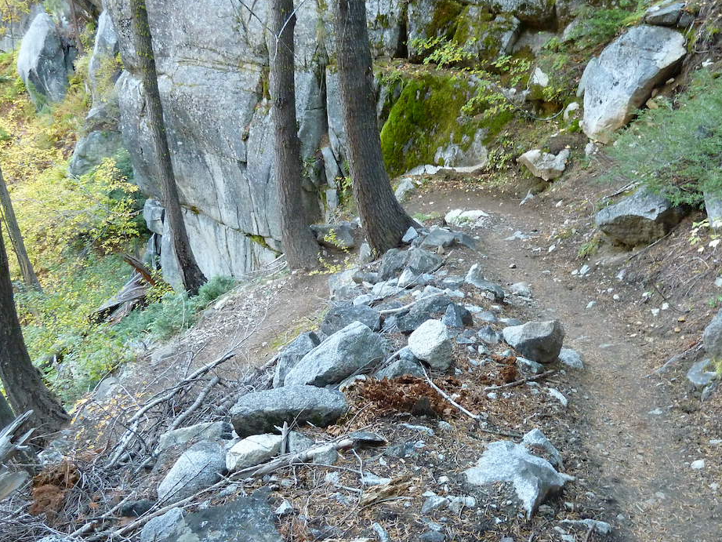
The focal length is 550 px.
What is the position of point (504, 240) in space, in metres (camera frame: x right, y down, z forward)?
(2.33, -0.49, 8.88)

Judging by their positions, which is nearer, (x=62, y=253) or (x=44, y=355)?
(x=44, y=355)

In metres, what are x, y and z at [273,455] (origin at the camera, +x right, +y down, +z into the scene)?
(-0.57, 1.20, 3.55)

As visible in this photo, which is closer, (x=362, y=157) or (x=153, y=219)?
(x=362, y=157)

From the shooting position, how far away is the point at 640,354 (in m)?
5.25

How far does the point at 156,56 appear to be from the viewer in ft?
54.5

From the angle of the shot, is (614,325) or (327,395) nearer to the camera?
(327,395)

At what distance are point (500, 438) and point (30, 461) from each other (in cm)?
388

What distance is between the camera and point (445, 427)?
383 cm

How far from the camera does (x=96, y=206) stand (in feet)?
61.8

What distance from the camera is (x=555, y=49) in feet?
37.9

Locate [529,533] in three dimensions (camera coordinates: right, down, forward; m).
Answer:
(0.94, 1.46, 2.95)

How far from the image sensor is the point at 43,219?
17.3 metres

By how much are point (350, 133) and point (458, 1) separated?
715cm

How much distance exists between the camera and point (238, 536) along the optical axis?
252 cm

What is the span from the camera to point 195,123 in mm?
16189

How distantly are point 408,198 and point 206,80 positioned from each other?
7.38 meters

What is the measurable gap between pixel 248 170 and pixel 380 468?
13.2 m

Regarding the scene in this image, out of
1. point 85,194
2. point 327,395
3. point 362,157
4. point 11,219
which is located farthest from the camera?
point 85,194

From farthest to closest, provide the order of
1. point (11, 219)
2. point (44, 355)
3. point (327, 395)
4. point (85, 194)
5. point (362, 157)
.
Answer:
point (85, 194), point (11, 219), point (44, 355), point (362, 157), point (327, 395)

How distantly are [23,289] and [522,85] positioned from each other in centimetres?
1346

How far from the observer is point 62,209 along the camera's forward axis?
1754 centimetres

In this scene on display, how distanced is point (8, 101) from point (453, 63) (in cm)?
2411
